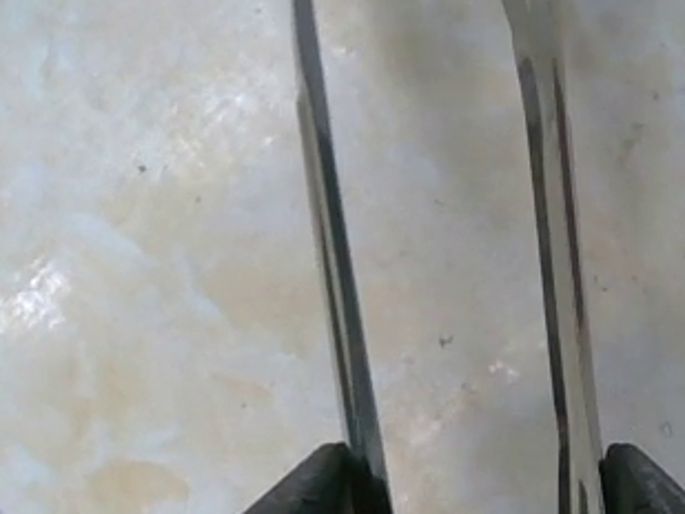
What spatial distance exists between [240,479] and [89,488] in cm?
3.6

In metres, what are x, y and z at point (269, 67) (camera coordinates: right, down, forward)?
(-0.016, -0.044, 0.234)

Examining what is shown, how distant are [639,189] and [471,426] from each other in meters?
0.065

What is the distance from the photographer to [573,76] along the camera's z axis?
8.43 inches

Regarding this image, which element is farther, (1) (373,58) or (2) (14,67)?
(2) (14,67)

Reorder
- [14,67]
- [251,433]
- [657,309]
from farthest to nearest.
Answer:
[14,67], [251,433], [657,309]

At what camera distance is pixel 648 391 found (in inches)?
7.90

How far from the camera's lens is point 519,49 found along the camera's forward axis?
218mm

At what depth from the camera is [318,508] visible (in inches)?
4.60

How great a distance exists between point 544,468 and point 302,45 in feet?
0.369

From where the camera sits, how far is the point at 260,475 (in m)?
0.222

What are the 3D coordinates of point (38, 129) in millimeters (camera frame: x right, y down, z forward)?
(-71, -30, 248)

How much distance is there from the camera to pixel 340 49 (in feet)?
0.753

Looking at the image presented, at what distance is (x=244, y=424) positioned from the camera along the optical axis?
0.224 meters

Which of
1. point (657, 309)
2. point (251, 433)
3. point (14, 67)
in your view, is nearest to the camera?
point (657, 309)

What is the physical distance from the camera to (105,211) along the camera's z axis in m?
0.240

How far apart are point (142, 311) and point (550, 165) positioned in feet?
0.330

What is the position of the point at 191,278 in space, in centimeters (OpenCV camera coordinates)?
(-3.4, 0.5, 23.2)

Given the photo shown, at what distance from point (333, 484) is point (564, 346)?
94 mm

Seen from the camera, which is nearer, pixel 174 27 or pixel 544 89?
pixel 544 89

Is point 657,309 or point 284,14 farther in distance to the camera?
point 284,14

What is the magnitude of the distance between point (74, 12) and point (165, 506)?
0.120 meters

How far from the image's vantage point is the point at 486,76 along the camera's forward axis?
8.64 inches
